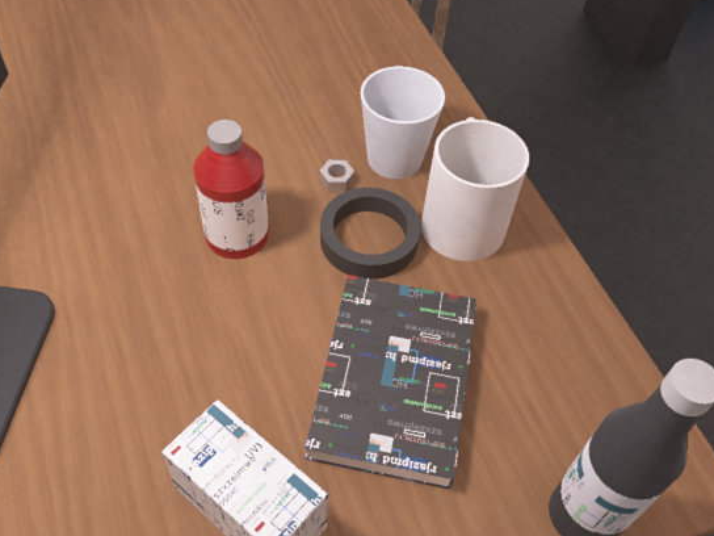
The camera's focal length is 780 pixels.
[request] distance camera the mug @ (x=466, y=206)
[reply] It's roughly 73.6 cm from the lens.
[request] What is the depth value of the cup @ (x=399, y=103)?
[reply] 86.1 cm.
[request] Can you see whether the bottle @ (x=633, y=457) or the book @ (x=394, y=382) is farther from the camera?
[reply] The book, I'd say.
